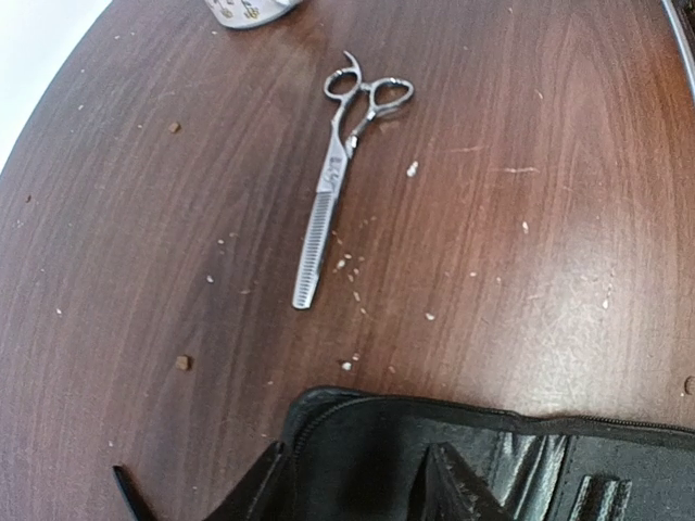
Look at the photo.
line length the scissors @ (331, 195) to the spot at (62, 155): 30 centimeters
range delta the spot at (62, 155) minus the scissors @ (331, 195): 9 centimeters
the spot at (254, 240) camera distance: 19 centimeters
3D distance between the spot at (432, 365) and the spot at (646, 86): 23 centimeters
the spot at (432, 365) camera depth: 16 centimeters
